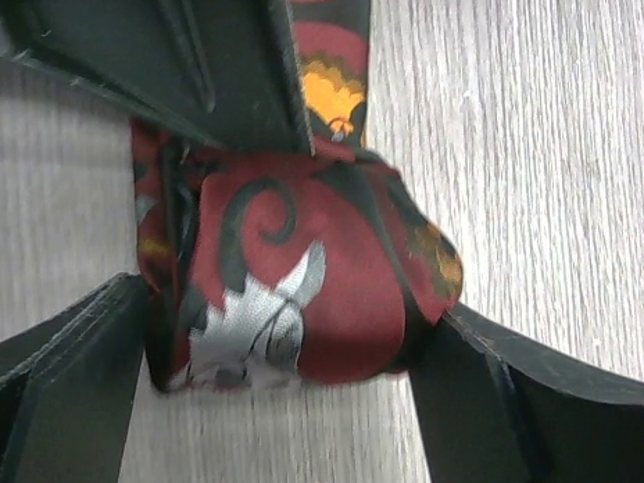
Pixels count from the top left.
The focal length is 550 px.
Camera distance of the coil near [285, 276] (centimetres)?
10.8 cm.
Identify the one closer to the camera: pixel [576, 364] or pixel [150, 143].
Pixel [576, 364].
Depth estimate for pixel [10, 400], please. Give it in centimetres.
7.2 cm.
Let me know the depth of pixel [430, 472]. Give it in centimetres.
12.6 cm.
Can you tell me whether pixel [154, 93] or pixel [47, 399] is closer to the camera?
Pixel [47, 399].
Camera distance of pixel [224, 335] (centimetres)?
10.3 cm.
